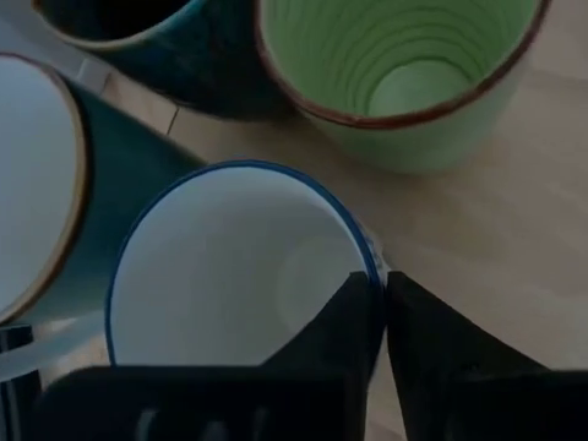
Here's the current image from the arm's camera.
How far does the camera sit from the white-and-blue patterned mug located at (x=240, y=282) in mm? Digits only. 167
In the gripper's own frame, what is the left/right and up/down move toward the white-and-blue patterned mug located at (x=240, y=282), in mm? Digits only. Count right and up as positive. [-55, -25]
